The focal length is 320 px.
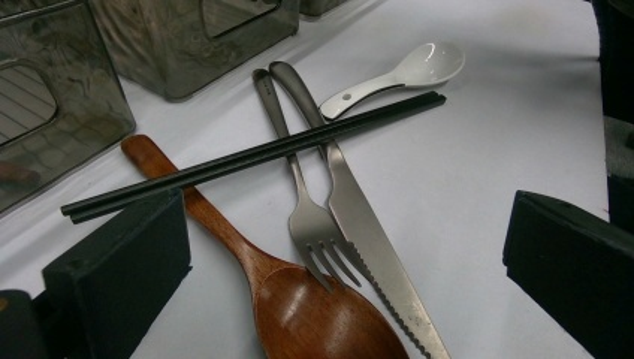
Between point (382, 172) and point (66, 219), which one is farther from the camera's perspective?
point (382, 172)

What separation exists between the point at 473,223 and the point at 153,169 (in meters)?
0.17

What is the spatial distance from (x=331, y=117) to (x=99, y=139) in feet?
0.44

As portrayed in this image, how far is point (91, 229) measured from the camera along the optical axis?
0.15 metres

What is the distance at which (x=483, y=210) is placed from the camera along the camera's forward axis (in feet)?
0.58

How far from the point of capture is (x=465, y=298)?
143 millimetres

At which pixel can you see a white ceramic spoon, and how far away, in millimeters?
(407, 74), 249 millimeters

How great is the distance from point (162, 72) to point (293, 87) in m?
0.09

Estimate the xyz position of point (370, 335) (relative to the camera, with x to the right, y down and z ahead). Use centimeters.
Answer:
(2.0, 5.7, 11.8)

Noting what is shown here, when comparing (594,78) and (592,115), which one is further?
(594,78)

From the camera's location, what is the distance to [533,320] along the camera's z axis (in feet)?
0.46

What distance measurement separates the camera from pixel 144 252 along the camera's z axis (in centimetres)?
6.6

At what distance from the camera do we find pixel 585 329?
0.06 m

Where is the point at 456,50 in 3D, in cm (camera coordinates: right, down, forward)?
(11.3, -10.3, 25.8)

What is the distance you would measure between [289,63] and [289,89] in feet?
0.14

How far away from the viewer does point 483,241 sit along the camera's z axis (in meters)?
0.16

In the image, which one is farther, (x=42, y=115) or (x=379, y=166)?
(x=379, y=166)

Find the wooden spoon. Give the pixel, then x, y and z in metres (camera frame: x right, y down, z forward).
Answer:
(299, 307), at (-0.006, 0.050, 0.125)

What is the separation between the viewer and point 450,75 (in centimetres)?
24.6
